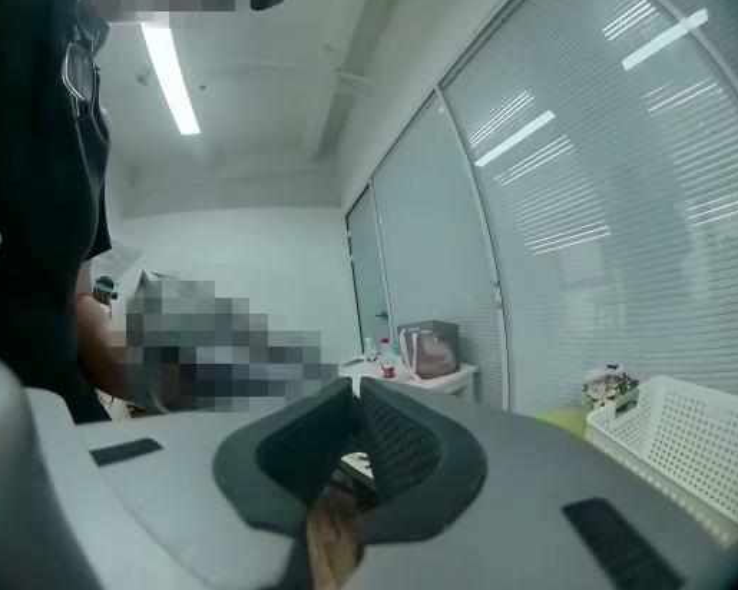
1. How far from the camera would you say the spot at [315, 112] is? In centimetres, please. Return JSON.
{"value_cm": 198}
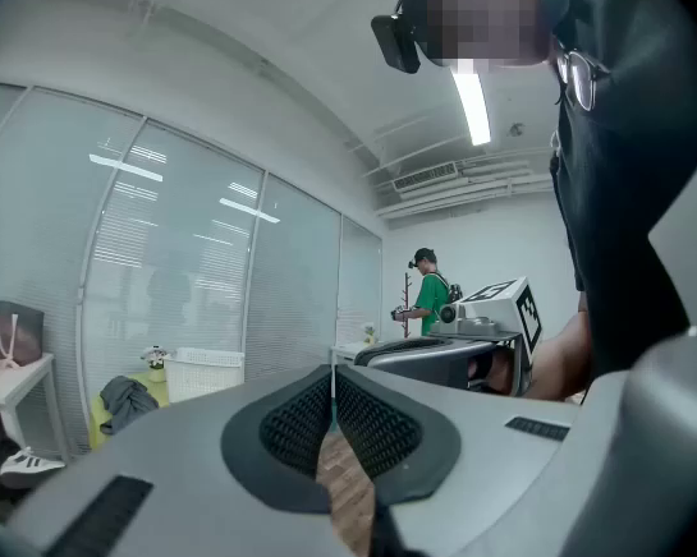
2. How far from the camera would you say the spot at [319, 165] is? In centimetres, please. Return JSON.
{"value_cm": 205}
